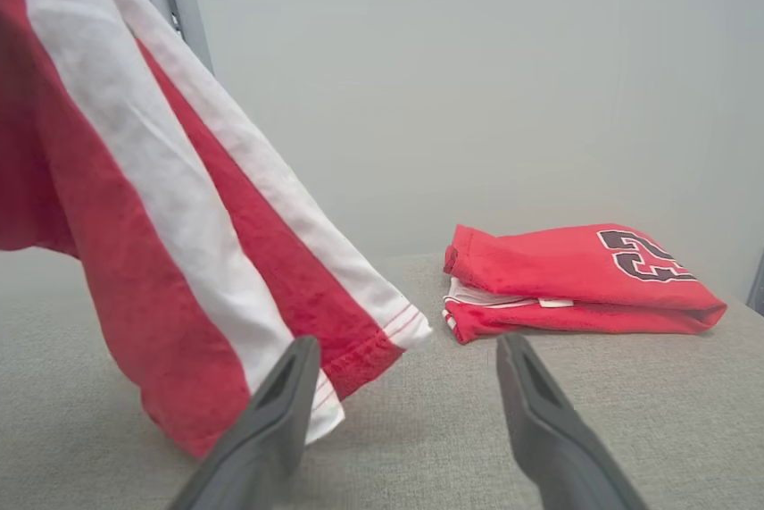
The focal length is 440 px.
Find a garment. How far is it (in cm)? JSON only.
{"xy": [591, 277], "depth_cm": 34.0}
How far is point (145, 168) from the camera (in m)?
0.145
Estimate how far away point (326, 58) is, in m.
0.630
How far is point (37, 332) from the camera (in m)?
0.372
